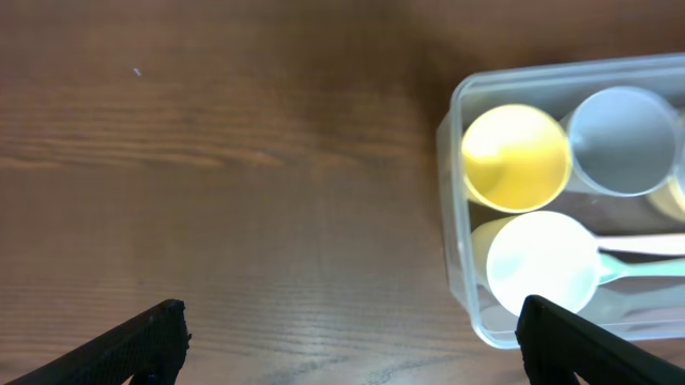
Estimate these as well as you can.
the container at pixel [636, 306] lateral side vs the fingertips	right
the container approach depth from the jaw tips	0.180 metres
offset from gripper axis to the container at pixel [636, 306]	0.278 metres right, then 0.168 metres down
